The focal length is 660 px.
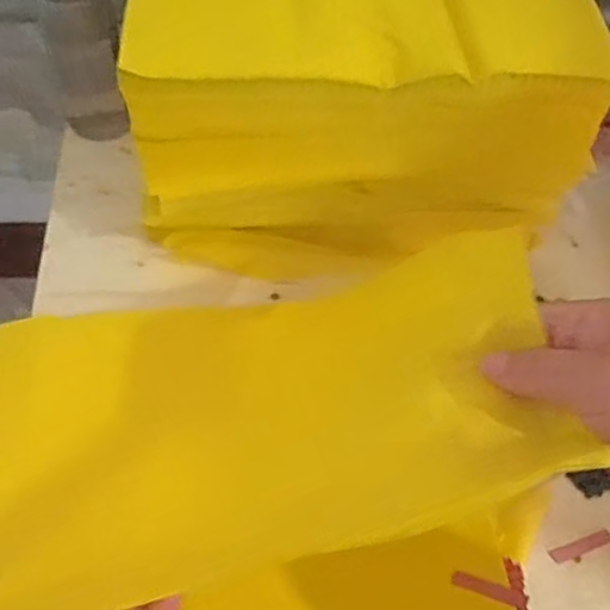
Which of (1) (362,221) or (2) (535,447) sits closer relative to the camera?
(2) (535,447)

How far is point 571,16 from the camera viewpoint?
527 millimetres

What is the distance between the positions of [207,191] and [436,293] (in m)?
0.21

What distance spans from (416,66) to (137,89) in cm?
19.7

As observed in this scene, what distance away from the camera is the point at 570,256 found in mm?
667

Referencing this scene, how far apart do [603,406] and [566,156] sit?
1.142 ft

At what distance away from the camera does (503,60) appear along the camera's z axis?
492mm

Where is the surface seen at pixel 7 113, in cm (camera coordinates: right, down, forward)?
(-40.4, -25.6, 92.0)

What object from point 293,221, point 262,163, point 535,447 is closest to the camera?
point 535,447

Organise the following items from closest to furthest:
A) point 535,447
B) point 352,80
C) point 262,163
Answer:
point 535,447
point 352,80
point 262,163

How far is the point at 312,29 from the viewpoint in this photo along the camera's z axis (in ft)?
1.67

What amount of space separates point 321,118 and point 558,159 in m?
0.20

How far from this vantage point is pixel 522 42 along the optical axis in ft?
1.65

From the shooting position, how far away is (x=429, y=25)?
0.52 meters

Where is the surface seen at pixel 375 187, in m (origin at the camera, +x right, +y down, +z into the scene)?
(0.060, -0.097, 0.576)

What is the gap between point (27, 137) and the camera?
946mm

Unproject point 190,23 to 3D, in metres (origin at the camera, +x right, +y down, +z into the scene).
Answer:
(-0.083, -0.199, 0.496)

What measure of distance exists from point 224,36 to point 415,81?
13.9 cm

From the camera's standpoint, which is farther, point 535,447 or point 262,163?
point 262,163

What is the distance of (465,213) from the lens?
0.60 meters

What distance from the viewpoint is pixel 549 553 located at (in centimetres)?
47.6
